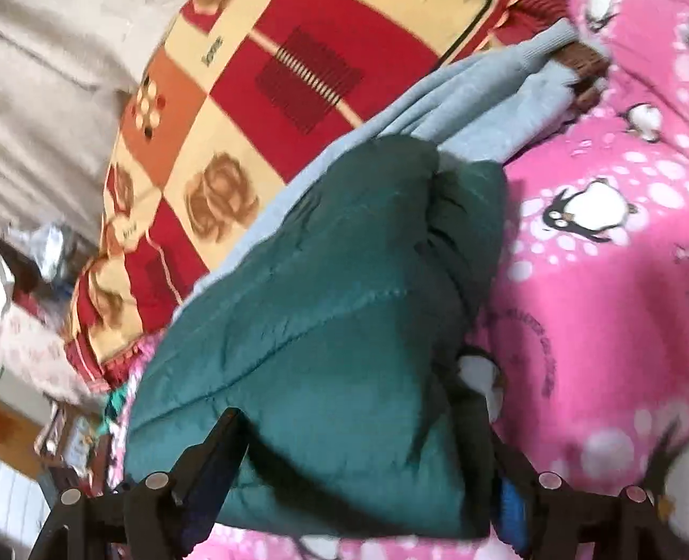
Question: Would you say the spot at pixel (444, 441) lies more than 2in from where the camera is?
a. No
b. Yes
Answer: b. Yes

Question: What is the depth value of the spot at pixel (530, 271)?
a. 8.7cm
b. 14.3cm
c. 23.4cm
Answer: b. 14.3cm

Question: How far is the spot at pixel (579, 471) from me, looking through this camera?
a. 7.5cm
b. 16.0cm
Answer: a. 7.5cm

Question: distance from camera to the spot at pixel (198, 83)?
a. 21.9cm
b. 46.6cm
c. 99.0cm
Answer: b. 46.6cm

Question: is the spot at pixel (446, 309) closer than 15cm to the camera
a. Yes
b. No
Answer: a. Yes

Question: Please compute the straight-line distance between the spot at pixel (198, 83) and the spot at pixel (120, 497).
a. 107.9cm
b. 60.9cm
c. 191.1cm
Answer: b. 60.9cm

